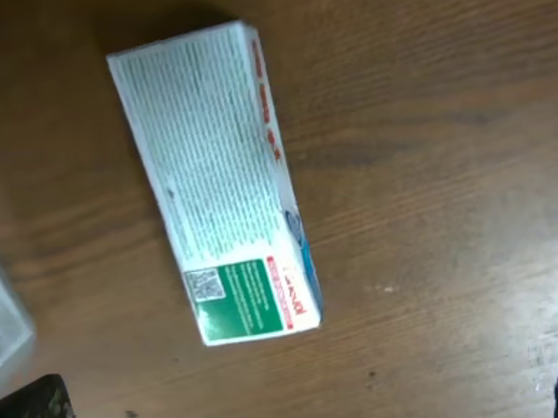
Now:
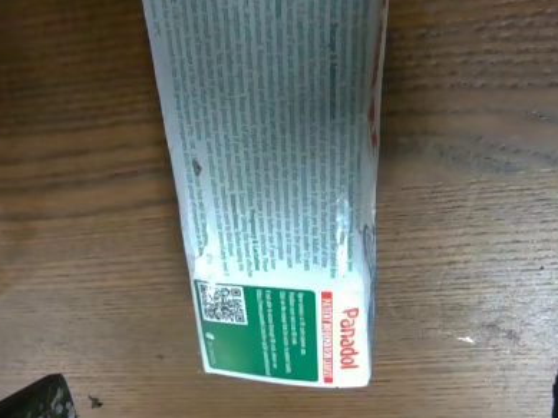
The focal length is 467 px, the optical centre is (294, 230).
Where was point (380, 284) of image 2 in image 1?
[318, 259]
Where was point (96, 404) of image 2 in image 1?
[132, 416]
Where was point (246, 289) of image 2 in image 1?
[218, 269]
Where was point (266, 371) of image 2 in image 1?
[246, 331]
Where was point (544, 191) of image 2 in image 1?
[403, 168]
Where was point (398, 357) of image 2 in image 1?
[348, 315]
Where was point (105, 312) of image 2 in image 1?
[128, 332]
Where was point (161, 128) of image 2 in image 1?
[145, 179]
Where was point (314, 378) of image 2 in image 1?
[281, 327]
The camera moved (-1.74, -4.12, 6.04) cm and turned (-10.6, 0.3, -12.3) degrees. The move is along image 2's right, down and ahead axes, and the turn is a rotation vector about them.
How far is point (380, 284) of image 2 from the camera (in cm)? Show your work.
Same point in image 1: (318, 259)
Lens distortion: small
Without the rotation = (318, 259) rotated by (10.6, -0.3, 12.3) degrees = (318, 177)
Disparity in y = 177 − 284 = -107 px
Pixels from centre = 177 − 230 = -53 px
Depth = (focal length × move down − pixels from centre × move ahead) ÷ disparity = (467 × (-4.12) − (-53) × 6.04) ÷ (-107) = (-1924.04 − (-320.12)) ÷ (-107) = -1603.92 ÷ (-107) = 15.0 cm
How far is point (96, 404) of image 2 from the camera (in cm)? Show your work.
Same point in image 1: (132, 416)
Lens distortion: small
Without the rotation = (132, 416) rotated by (10.6, -0.3, 12.3) degrees = (112, 286)
Disparity in y = 286 − 404 = -118 px
Pixels from centre = 286 − 230 = 56 px
Depth = (focal length × move down − pixels from centre × move ahead) ÷ disparity = (467 × (-4.12) − 56 × 6.04) ÷ (-118) = (-1924.04 − 338.24) ÷ (-118) = -2262.28 ÷ (-118) = 19.2 cm
